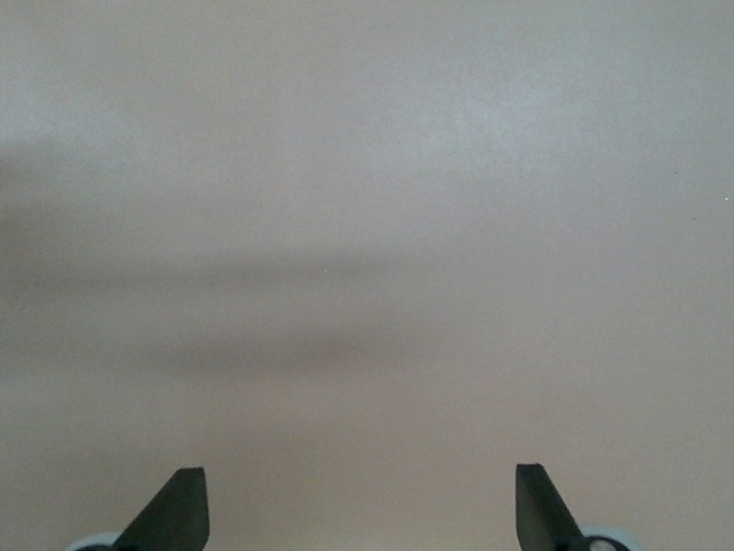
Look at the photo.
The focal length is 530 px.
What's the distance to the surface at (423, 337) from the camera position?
24.5 in
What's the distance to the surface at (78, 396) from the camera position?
26.6 in
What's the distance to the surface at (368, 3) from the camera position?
21.9 in
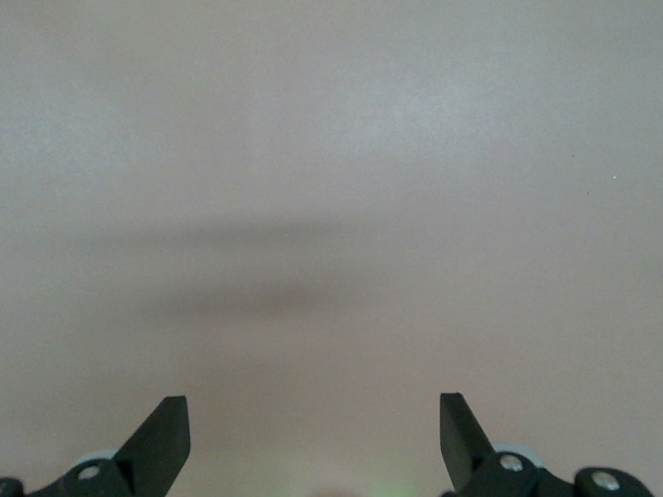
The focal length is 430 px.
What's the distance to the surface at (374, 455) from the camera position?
26.9 in
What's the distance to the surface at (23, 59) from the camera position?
22.8 in
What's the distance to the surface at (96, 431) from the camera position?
27.6 in
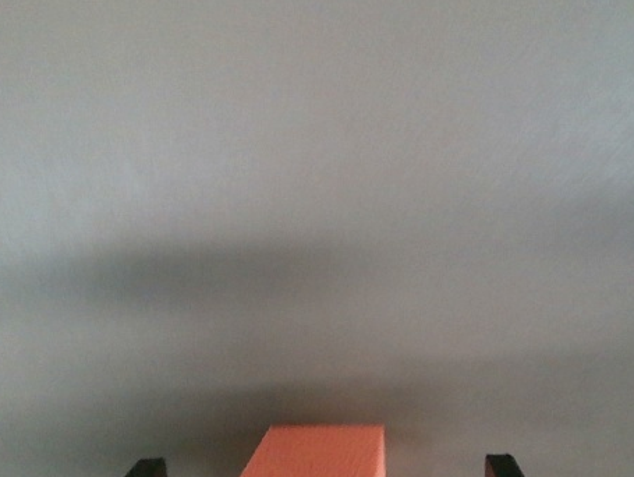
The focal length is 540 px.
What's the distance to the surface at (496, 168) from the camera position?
9.3 in
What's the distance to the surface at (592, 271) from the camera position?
9.1 in
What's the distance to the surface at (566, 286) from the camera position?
9.2 in
